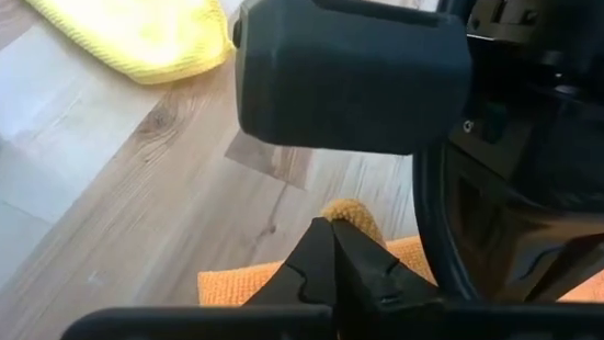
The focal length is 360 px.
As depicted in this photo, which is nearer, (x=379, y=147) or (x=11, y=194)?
(x=379, y=147)

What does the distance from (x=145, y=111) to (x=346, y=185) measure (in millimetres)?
104

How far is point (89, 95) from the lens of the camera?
0.562 ft

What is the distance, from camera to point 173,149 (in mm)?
163

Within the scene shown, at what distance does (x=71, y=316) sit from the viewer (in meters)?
0.122

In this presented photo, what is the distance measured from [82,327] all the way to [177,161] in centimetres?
13.2

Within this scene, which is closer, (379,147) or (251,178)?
(379,147)

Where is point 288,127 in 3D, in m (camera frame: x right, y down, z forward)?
(-0.002, -0.006, 0.048)

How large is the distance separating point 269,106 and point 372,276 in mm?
41

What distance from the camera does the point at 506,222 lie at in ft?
0.310

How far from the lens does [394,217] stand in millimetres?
162

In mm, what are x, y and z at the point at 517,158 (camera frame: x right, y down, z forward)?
(45, -2, 75)

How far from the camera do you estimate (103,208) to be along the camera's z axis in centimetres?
14.4

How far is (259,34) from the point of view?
0.046 metres

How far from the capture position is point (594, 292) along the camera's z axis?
0.152 meters

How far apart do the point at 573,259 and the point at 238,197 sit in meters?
0.117

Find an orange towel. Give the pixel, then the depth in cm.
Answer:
[235,286], 13.0 cm

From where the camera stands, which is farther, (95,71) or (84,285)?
(95,71)
